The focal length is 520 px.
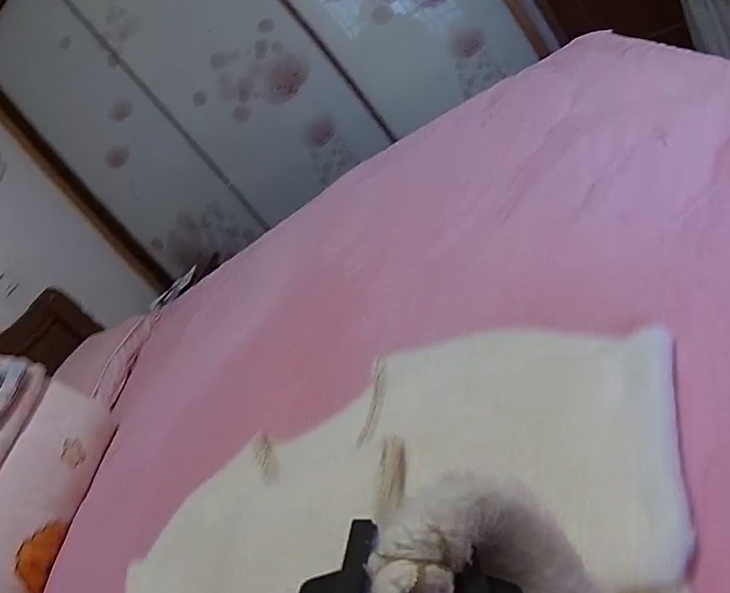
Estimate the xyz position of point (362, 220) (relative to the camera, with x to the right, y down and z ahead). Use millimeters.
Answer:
(-7, -155, 1033)

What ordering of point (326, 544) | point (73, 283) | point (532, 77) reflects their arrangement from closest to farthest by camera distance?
1. point (326, 544)
2. point (532, 77)
3. point (73, 283)

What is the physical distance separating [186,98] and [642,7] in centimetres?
229.9

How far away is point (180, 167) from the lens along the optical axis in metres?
2.238

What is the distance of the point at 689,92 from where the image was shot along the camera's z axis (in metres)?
0.596

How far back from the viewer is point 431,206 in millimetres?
853

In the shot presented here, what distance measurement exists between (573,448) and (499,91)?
3.767ft

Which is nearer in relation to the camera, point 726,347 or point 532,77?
point 726,347

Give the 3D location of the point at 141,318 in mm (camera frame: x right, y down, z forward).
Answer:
(-786, 48, 1690)

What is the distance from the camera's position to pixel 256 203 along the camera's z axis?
2.314m

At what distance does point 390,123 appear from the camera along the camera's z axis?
6.760 feet

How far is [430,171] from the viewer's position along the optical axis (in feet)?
3.338

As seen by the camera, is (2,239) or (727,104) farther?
(2,239)

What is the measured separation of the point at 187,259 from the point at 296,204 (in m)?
0.662

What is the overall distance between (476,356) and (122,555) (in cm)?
59.0

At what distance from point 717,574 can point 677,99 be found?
2.166 ft

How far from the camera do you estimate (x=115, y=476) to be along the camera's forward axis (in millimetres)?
892

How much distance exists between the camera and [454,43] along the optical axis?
73.14 inches

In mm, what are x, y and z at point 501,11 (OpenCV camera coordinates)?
(499, -1165, 1766)

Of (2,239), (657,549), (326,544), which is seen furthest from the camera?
(2,239)

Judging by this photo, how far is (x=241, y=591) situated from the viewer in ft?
1.285

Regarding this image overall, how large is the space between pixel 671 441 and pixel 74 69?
263.0 cm
